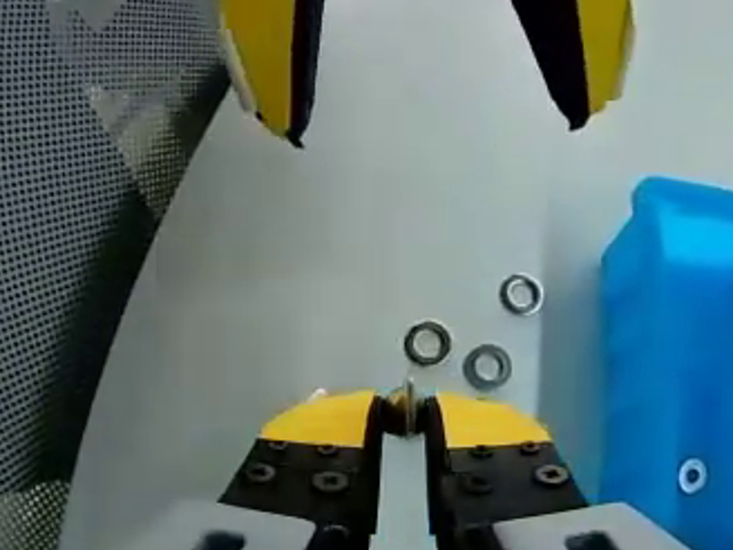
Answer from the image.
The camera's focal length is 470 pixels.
What's the distance to pixel 483,370 from the camera position?
a) 18.5 cm b) 12.6 cm
Answer: a
Between pixel 258,403 and pixel 707,171, what's the distance?
a) 59.9 cm b) 129.7 cm c) 281.1 cm d) 27.6 cm
Answer: d
how far behind pixel 494,338, depth-wise, is pixel 707,171?
a) 3.8 cm b) 6.3 cm
Answer: a
closest to cam between pixel 452,226 and pixel 258,403?
a) pixel 258,403 b) pixel 452,226
Answer: a
What's the depth to pixel 106,385?
a) 31.5 cm b) 5.8 cm c) 10.2 cm d) 17.9 cm
Answer: d
Estimate the camera's range to pixel 101,472.
a) 16.3 cm b) 4.4 cm c) 31.1 cm d) 8.5 cm
Answer: a
How much distance lies between pixel 101,472 and pixel 452,226, point to point?
a) 8.8 cm b) 41.6 cm c) 90.5 cm d) 19.1 cm
Answer: d
